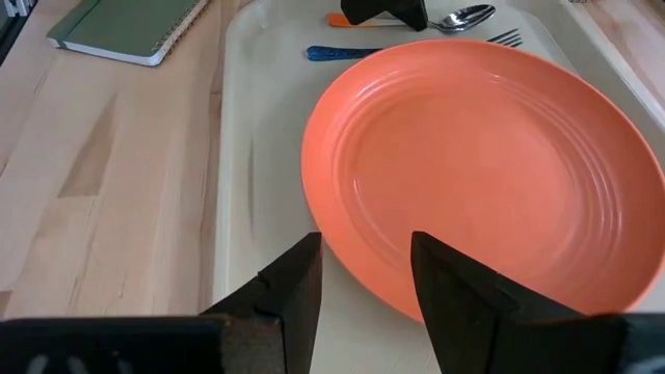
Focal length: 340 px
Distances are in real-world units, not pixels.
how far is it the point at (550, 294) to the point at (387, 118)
approx. 169 mm
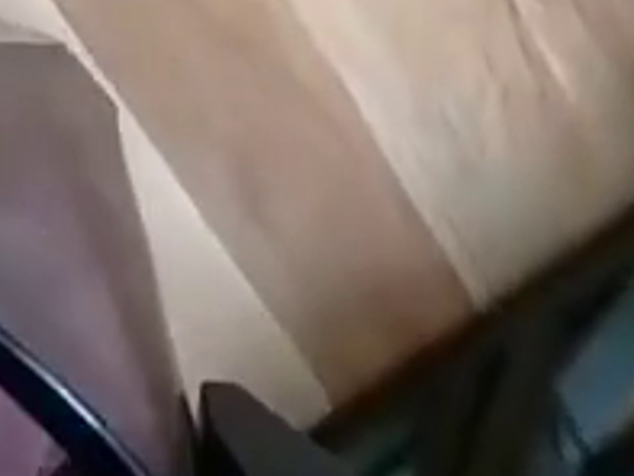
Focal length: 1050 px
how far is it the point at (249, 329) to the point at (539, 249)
approx. 75 mm
